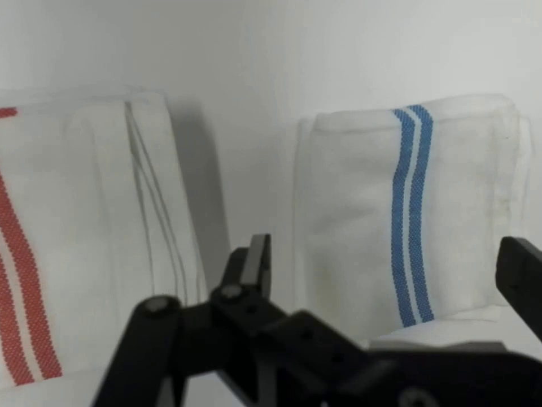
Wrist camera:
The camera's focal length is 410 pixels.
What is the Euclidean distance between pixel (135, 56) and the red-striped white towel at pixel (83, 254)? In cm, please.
11.3 cm
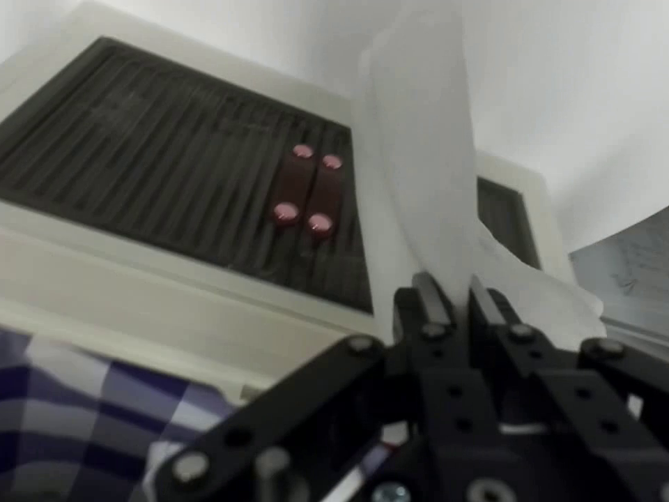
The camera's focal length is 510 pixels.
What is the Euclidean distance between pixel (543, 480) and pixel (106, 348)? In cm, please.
22.5 cm
